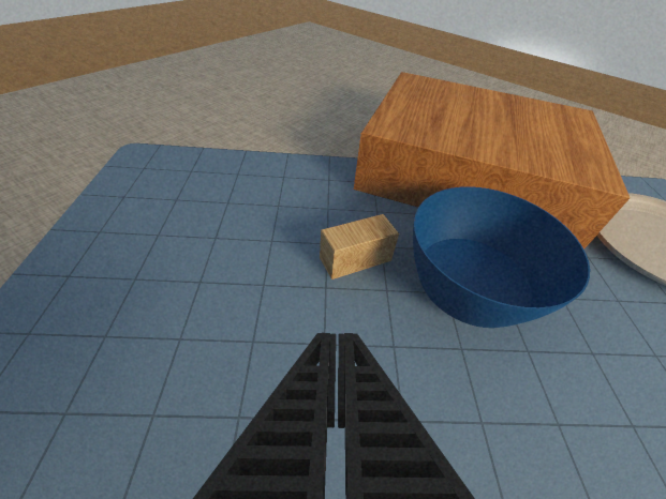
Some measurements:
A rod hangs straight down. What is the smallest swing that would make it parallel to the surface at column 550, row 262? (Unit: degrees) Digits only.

19

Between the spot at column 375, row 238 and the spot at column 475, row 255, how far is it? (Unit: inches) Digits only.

4.1

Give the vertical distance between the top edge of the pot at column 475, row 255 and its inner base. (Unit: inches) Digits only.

1.9

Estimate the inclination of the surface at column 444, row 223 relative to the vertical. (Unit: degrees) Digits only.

21

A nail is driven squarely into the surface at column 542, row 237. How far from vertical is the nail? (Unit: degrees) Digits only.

74

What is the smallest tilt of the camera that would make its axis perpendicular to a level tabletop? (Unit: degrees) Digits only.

44

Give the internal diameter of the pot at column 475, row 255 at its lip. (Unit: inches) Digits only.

4.9

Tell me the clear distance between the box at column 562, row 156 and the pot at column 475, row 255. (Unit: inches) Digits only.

0.6

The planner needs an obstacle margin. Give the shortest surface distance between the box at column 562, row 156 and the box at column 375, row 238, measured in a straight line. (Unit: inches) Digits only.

2.7

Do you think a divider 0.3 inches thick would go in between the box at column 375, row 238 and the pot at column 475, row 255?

Yes

